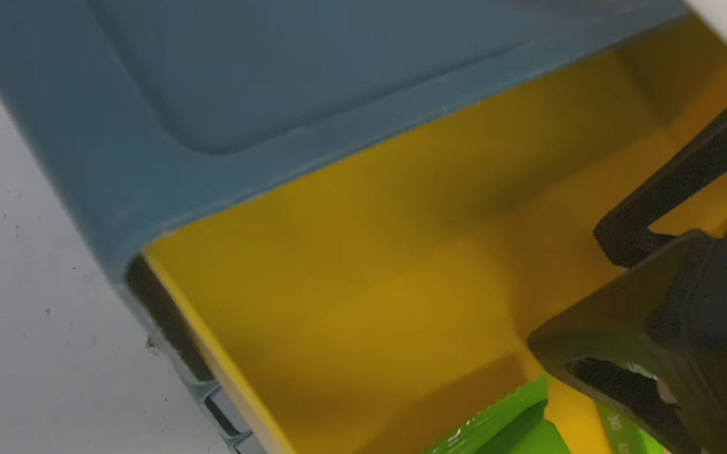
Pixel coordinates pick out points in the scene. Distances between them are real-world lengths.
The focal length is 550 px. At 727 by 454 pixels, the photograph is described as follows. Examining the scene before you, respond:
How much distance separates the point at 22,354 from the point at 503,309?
0.731 feet

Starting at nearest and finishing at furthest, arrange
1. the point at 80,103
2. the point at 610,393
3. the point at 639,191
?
the point at 80,103 < the point at 610,393 < the point at 639,191

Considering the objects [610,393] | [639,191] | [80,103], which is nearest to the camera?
[80,103]

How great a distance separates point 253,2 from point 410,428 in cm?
11.5

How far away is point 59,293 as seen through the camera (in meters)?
0.302

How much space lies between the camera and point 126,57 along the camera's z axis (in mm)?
101

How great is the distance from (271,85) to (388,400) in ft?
0.329

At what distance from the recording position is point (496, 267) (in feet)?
0.614

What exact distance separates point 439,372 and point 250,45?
108 millimetres

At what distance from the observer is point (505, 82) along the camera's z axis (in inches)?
4.13

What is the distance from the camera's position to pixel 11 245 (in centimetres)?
30.9

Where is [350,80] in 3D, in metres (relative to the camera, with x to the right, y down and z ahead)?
(-0.001, -0.023, 0.102)

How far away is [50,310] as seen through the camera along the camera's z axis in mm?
298

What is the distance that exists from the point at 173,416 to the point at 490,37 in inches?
9.38

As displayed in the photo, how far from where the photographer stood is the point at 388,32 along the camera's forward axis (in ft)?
0.349

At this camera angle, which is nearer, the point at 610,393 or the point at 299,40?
the point at 299,40

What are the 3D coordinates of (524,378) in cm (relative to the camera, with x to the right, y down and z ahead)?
(5.4, 4.8, 17.3)

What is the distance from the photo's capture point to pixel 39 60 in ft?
0.326

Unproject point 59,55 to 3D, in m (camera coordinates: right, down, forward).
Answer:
(-0.043, -0.023, 0.100)

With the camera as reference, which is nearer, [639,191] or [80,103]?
[80,103]

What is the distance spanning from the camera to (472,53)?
10.7 cm

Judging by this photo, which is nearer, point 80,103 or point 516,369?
point 80,103

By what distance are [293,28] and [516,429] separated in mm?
115
